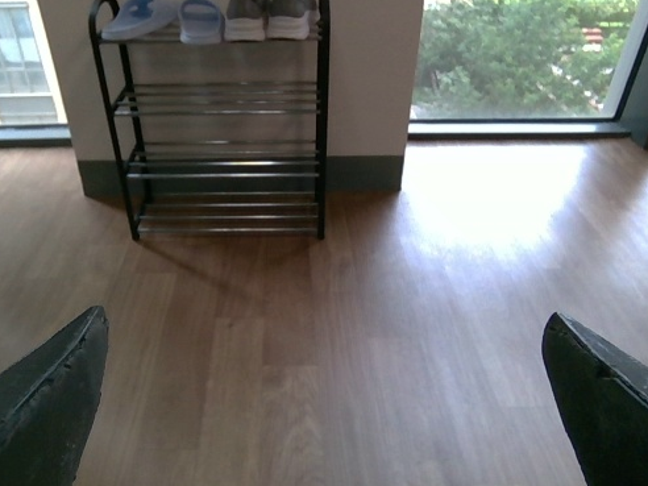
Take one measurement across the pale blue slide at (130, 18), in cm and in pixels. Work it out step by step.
True size: about 18.0 cm
Edges: (102, 30), (174, 2)
Size in the image = sqrt((174 - 102)^2 + (30 - 2)^2) = 77 px
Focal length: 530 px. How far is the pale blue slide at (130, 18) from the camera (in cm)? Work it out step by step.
Depth = focal length * true size / size in the image = 530 * 18.0 / 77 = 123.9 cm
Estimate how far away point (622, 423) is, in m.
0.079
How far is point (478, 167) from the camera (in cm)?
162.2
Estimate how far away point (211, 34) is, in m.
1.136
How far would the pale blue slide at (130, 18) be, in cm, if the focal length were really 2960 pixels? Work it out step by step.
Depth = focal length * true size / size in the image = 2960 * 18.0 / 77 = 691.9 cm
